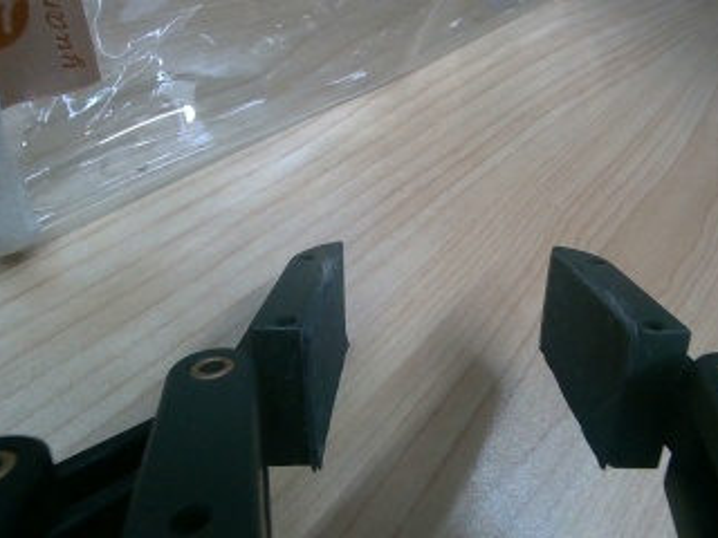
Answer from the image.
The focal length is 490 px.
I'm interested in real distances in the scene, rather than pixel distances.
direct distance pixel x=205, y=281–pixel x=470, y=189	8 cm
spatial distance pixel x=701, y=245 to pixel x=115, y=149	18 cm
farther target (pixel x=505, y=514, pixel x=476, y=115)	pixel x=476, y=115
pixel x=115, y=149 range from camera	13 cm
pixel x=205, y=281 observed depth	11 cm
